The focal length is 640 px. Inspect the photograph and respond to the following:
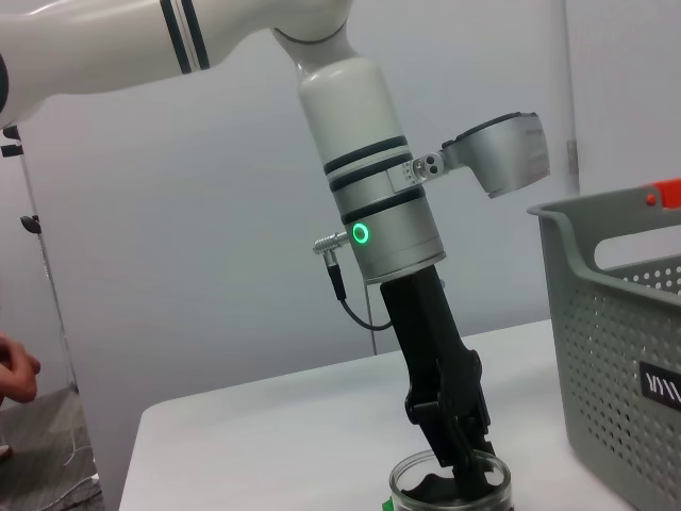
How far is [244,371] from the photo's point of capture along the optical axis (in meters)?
0.91

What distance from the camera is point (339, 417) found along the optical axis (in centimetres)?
64.4

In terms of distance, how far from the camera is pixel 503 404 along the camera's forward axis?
62.1 cm

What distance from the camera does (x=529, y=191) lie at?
0.88m

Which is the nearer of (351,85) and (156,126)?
(351,85)

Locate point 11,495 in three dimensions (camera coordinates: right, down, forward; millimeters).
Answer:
(-1037, 733, 2003)

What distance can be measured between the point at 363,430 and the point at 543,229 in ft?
0.85

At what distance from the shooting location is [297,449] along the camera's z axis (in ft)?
1.93

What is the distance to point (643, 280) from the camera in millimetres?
546

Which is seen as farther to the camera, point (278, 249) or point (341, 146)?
point (278, 249)

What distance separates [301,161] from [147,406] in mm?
401

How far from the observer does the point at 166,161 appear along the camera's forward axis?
84.5 cm

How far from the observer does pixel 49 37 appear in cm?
37.0

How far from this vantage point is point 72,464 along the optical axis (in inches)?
85.54

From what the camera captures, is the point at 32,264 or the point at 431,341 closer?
the point at 431,341

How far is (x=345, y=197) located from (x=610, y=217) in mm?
240

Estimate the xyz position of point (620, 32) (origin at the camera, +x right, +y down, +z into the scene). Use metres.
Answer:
(0.317, -0.262, 0.754)

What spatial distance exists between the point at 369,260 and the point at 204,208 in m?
0.49

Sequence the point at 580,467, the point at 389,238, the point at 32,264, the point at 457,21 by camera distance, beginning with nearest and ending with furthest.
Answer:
the point at 389,238
the point at 580,467
the point at 457,21
the point at 32,264

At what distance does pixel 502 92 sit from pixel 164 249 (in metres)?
0.49

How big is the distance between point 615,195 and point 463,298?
39.0cm

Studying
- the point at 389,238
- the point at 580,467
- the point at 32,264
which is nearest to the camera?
the point at 389,238

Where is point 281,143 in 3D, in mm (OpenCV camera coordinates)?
(-87, -151, 849)
